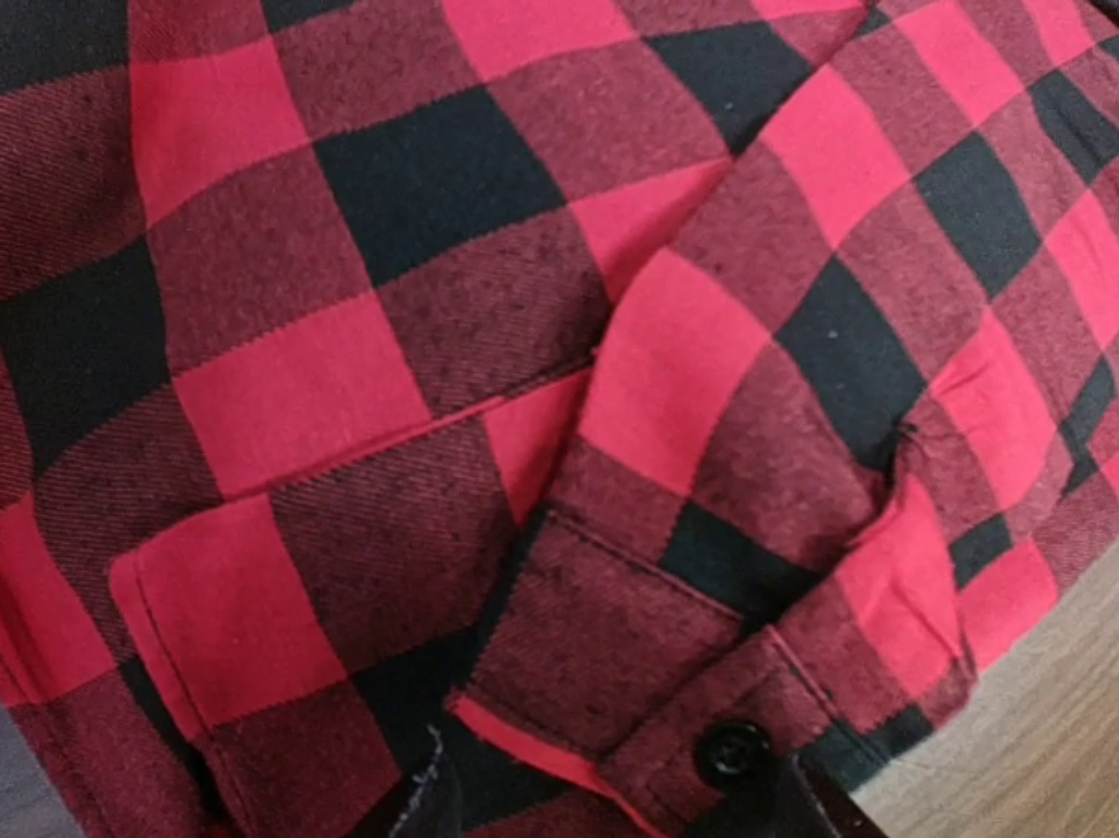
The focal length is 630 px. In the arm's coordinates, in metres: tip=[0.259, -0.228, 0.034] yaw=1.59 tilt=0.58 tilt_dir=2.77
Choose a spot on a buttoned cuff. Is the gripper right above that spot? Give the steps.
Buttoned cuff: at (744, 746)
Spot straight below the gripper: (609, 775)
Error right in the picture ≈ 0.021 m
Error up in the picture ≈ 0.007 m
Picture right, in the arm's axes = (cos(yaw), sin(yaw)) = (cos(1.59), sin(1.59)) = (-0.019, 1.000)
Picture up, in the arm's axes = (-sin(yaw), cos(yaw)) = (-1.000, -0.019)
Move = error right × picture right + error up × picture up = 0.021 × (-0.019, 1.000) + 0.007 × (-1.000, -0.019) = (-0.007, 0.021) m
Goal = tip + move = (0.259, -0.228) + (-0.007, 0.021) = (0.252, -0.207) m
Length of the move = √((-0.007)² + 0.021²) = 0.022 m
Lined up (within 0.02 m)? 0.022 ≥ 0.02, so no
